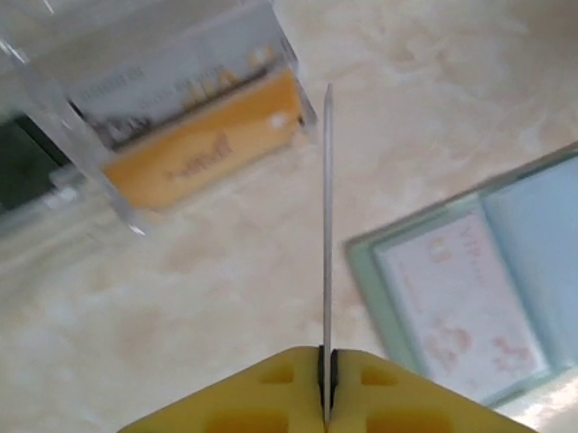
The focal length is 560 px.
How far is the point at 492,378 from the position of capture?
278 millimetres

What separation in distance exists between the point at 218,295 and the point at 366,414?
0.695ft

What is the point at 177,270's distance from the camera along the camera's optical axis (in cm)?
27.8

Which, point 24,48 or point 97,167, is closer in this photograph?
point 97,167

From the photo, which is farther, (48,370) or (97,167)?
(48,370)

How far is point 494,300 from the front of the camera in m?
0.28

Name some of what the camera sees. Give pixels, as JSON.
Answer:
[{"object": "thin card", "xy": [326, 243]}, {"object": "clear tray", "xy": [94, 18]}]

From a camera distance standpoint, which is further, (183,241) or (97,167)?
(183,241)

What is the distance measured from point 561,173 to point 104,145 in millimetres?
228

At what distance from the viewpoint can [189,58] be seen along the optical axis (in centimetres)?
22.0

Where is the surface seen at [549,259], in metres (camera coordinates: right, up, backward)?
(0.136, -0.022, -0.282)

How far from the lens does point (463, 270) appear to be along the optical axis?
0.28 meters

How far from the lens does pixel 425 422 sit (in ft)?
0.24

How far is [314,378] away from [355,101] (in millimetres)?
225

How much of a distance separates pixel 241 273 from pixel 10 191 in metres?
0.11

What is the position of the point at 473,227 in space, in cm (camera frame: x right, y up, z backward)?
(9.5, -0.5, -28.2)

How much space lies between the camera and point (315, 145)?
0.29 meters

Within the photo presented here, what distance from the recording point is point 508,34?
296 millimetres
